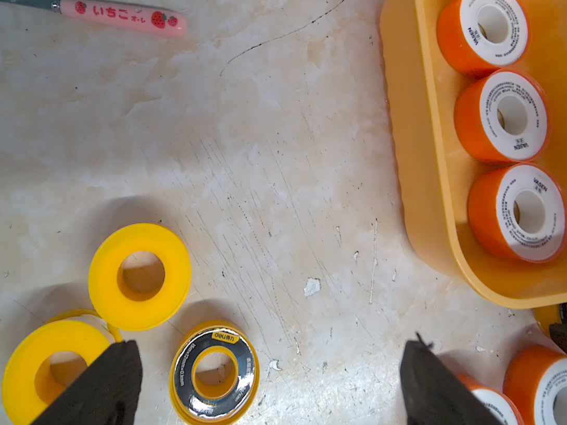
Operator: Would the gripper have to move left or right to meet the spoon at column 29, row 0?
Robot: left
